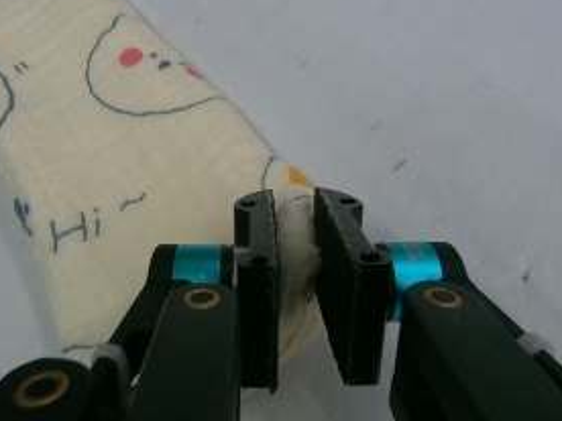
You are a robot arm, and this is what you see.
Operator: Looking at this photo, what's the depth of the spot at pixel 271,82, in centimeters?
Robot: 14.8 cm
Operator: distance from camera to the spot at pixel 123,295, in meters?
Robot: 0.104 m
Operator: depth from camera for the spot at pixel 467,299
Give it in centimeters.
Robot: 6.8 cm
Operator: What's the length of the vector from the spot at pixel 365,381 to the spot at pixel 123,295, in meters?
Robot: 0.059 m
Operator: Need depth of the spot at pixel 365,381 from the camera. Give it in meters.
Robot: 0.080 m
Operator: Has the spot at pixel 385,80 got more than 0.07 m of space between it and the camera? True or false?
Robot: True
